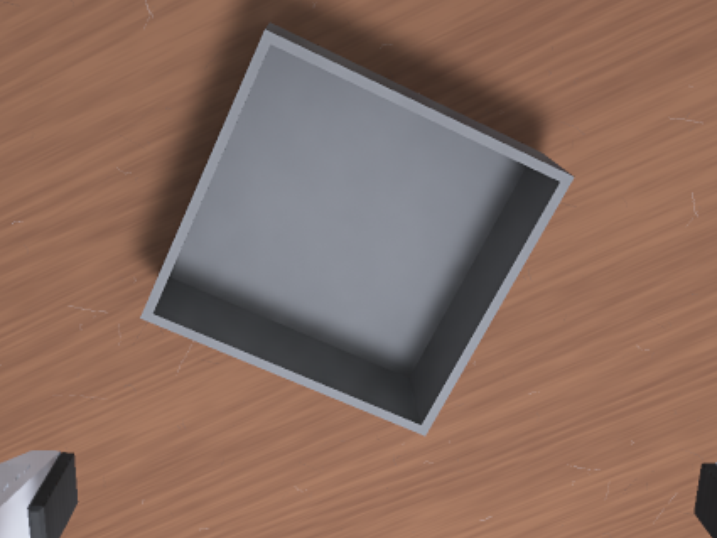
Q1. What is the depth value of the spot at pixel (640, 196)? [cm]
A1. About 47.4 centimetres.

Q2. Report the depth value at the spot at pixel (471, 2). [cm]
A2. Approximately 43.4 centimetres.

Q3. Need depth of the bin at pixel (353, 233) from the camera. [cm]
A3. Maybe 46.7 centimetres.

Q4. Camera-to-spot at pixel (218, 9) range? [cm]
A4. About 42.7 centimetres.

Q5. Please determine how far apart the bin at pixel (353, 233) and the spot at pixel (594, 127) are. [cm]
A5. Estimated: 13.9 centimetres.

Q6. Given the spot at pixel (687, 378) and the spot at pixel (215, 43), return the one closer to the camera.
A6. I'd say the spot at pixel (215, 43).

